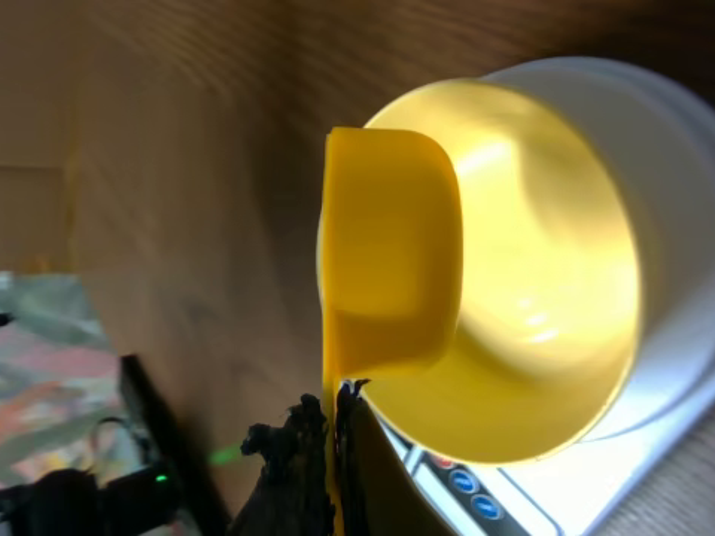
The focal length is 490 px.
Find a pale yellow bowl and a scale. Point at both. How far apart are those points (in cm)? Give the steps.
Pale yellow bowl: pixel (520, 387), depth ~ 16.8 cm
Scale: pixel (547, 498), depth ~ 19.5 cm
Gap in the image plane ~ 5.6 cm
Depth gap = 19.5 - 16.8 = 2.7 cm
Straight-line distance = sqrt(gap in the image plane**2 + depth gap**2) = sqrt(5.6**2 + 2.7**2) = 6.2 cm
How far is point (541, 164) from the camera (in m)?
0.155
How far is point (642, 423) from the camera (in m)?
0.159
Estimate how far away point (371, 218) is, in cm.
9.9
